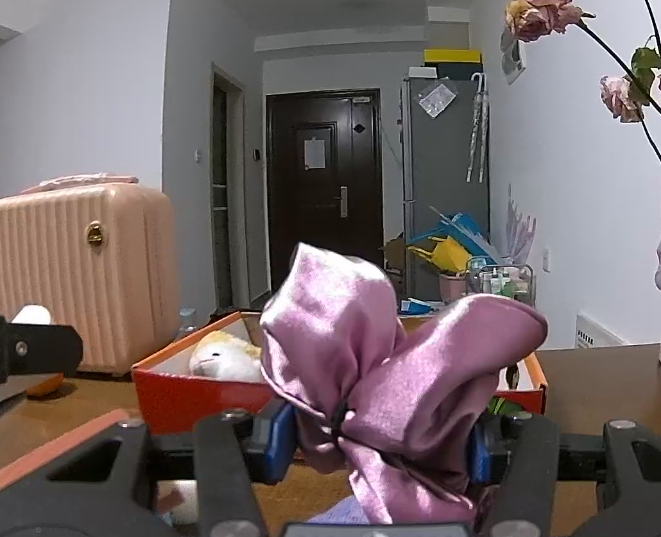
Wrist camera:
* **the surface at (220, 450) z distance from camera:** 0.08 metres
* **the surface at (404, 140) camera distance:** 3.03 metres
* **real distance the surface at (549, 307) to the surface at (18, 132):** 3.51 metres
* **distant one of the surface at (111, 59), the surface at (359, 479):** the surface at (111, 59)
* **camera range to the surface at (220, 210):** 3.99 metres
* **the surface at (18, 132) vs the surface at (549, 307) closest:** the surface at (549, 307)
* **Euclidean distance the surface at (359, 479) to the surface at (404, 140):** 3.09 metres
